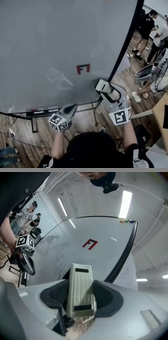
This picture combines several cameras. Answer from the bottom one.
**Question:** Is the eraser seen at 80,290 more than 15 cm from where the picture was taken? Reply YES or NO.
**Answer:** NO

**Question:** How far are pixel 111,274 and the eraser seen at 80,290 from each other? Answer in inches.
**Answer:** roughly 4.0 in

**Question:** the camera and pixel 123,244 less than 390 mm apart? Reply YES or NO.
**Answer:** YES

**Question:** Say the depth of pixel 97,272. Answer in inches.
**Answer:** Maybe 6.0 in.

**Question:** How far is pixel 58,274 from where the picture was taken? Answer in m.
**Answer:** 0.193 m from the camera.

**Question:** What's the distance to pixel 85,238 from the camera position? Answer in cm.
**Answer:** Estimated at 26.2 cm.

